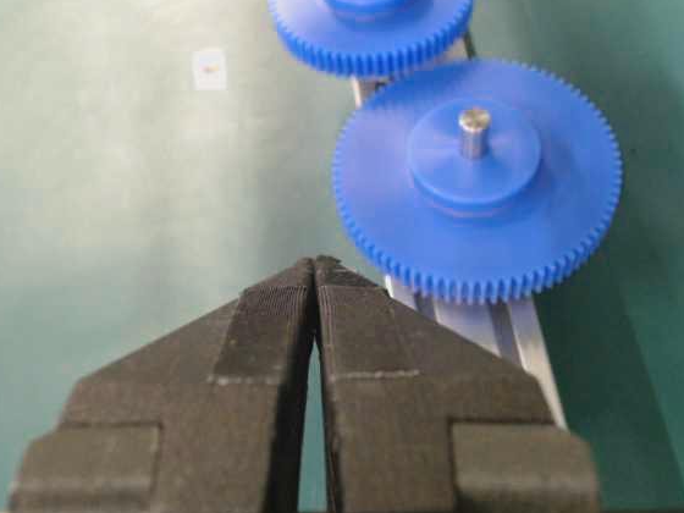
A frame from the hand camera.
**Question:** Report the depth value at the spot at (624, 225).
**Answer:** About 14 in.

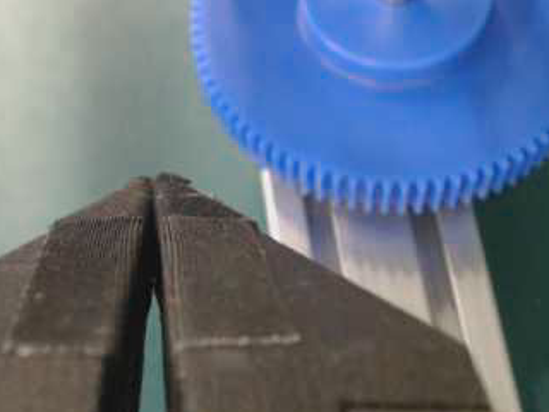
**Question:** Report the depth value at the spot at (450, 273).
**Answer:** About 13 in.

